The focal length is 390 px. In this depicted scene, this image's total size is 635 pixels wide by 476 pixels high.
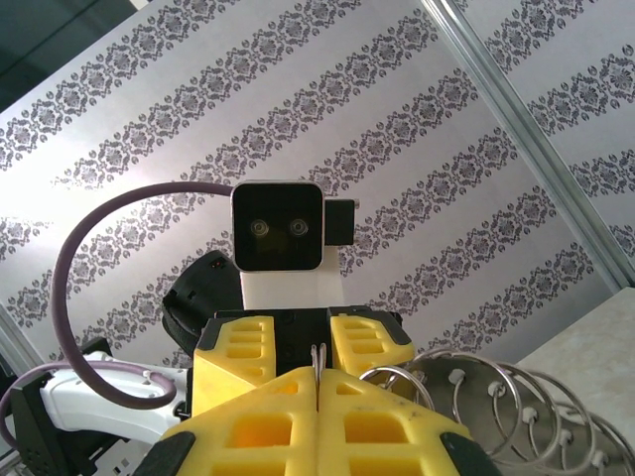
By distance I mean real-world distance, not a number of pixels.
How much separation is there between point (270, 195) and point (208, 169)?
0.60 m

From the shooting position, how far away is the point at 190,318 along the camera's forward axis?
25.4 centimetres

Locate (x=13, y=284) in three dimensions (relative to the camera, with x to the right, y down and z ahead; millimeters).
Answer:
(-590, 81, 749)

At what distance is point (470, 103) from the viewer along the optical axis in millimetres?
738

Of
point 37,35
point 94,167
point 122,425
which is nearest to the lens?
point 122,425

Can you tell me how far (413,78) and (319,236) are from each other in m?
0.65

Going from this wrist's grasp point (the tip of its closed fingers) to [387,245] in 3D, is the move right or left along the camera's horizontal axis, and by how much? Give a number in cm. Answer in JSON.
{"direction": "right", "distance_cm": 13.3}

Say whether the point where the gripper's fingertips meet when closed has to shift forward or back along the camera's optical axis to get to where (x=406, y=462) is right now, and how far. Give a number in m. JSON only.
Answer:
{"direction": "back", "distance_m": 0.036}

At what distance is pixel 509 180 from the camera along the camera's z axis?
74.5cm

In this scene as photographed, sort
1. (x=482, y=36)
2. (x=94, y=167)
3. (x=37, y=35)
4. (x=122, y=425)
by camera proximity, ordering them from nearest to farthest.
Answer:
(x=122, y=425) → (x=482, y=36) → (x=94, y=167) → (x=37, y=35)

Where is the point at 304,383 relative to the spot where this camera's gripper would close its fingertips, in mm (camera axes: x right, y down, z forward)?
(-3, -6, -12)

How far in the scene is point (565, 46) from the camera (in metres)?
0.55

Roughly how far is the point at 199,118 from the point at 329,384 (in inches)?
29.18

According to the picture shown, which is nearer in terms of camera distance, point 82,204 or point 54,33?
point 82,204

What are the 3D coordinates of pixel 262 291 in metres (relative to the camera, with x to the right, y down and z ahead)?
(-0.027, 0.024, 0.192)

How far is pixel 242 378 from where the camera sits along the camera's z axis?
4.23 inches

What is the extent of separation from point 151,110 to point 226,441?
31.00 inches

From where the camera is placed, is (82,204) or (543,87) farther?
(82,204)

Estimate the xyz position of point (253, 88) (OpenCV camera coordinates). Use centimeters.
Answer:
(-12.1, -29.0, 73.5)

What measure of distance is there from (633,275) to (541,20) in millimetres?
492

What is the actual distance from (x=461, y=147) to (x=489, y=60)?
0.521 feet

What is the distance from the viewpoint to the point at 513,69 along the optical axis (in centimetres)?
67.6

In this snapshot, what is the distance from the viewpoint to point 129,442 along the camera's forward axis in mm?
420

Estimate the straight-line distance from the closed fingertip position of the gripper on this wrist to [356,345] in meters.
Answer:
0.04

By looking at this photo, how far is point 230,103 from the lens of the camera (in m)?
0.73

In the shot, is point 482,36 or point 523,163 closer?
point 482,36

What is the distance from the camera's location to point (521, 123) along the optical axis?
28.26 inches
